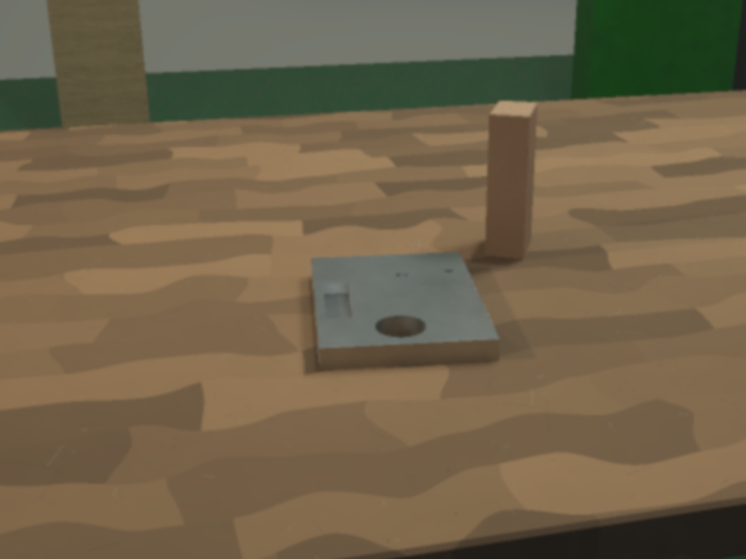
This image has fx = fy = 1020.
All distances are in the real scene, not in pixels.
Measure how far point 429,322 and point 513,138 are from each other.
15.4 centimeters.
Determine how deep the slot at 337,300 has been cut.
0.6 centimeters.
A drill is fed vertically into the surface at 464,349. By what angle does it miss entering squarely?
90 deg.
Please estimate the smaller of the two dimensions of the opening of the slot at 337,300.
1.5 centimeters.
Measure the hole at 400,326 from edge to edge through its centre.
2.8 centimeters.
